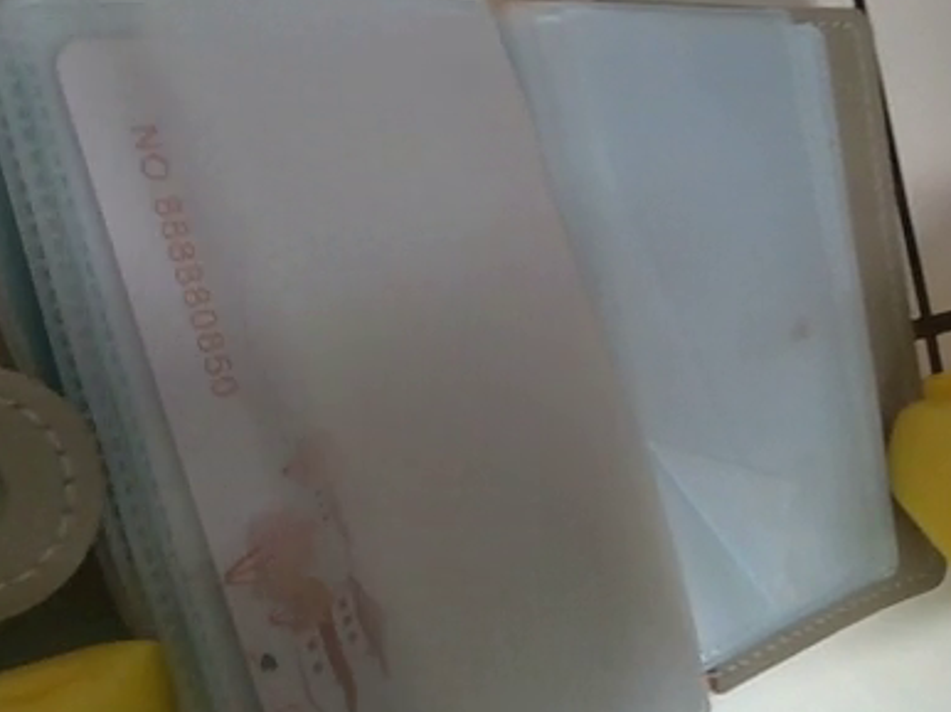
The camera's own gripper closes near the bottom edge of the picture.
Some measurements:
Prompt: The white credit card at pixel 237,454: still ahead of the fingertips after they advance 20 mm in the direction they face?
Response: no

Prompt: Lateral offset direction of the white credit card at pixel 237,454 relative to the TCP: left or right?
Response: left

